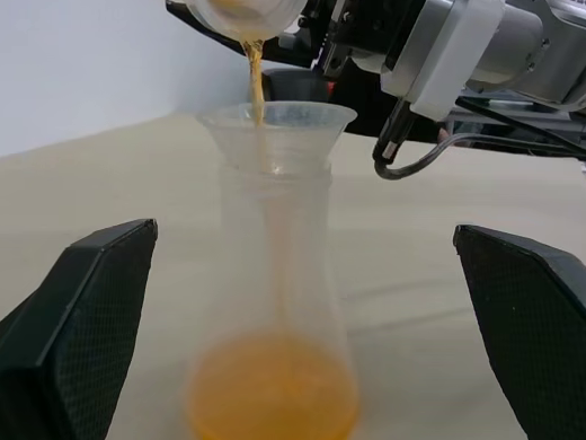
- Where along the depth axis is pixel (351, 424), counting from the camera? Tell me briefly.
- Seen from the camera, pixel (351, 424) lies at a depth of 0.220 m.
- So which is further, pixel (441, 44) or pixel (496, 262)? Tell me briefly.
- Measured from the camera, the farther of pixel (441, 44) and pixel (496, 262) is pixel (441, 44).
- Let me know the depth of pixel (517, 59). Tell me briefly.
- From the viewpoint of this photo, pixel (517, 59) is 0.227 m away.
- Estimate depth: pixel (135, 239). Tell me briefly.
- The range from the camera to pixel (135, 239) is 0.087 m.
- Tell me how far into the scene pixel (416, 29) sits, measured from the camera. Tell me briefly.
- Pixel (416, 29) sits 0.182 m from the camera.
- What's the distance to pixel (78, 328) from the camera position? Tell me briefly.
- In this image, the depth of pixel (78, 328) is roughly 0.062 m.
